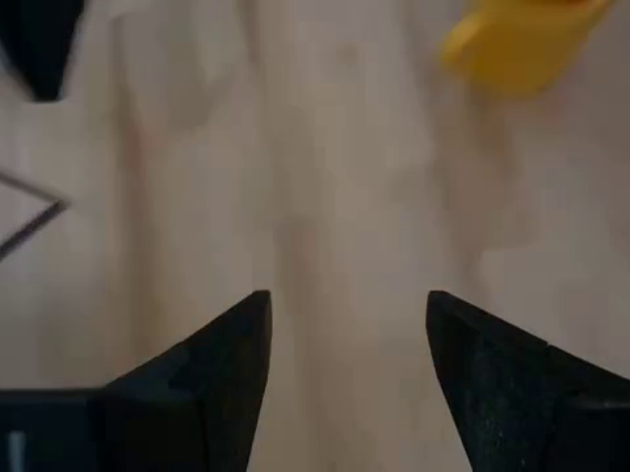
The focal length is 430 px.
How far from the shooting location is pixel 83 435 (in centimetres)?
3.5

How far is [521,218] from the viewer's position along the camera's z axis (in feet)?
0.998

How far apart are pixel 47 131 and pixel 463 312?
1.480ft

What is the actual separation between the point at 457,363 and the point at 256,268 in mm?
259

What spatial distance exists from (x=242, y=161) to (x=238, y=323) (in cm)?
29.2

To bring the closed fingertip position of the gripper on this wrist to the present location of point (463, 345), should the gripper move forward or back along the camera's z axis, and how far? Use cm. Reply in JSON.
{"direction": "back", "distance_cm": 2.4}

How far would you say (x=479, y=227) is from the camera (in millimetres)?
308

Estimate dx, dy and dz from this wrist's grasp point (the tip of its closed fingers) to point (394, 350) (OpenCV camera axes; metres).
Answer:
(0.045, 0.061, 0.191)

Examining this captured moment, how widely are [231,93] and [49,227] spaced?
0.206m

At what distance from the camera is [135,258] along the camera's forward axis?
360 mm

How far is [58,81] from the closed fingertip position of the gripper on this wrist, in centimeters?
19.3

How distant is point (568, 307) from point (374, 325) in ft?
0.433

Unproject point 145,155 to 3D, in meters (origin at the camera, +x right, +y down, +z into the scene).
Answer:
(-0.153, -0.073, 0.383)

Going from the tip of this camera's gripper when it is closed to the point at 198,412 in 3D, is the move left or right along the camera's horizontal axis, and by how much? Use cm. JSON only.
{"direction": "left", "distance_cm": 2.6}

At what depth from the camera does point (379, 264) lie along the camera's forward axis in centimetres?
31.7

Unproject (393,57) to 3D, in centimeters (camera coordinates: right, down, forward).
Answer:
(6.5, -15.0, 35.5)

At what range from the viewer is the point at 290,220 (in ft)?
1.113

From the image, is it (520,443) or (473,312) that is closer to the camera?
(520,443)

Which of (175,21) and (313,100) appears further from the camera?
(175,21)

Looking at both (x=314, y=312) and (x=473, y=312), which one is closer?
(x=473, y=312)

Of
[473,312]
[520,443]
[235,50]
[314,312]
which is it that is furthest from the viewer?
[235,50]

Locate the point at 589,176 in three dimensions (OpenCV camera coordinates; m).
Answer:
(0.197, -0.043, 0.301)

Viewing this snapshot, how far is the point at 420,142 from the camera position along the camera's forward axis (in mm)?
333

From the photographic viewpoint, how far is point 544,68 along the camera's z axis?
0.292 metres

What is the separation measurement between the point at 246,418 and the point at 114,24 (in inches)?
18.36

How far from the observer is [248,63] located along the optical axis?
1.256ft

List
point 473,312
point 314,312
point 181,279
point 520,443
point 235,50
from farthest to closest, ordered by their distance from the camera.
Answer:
point 235,50
point 181,279
point 314,312
point 473,312
point 520,443
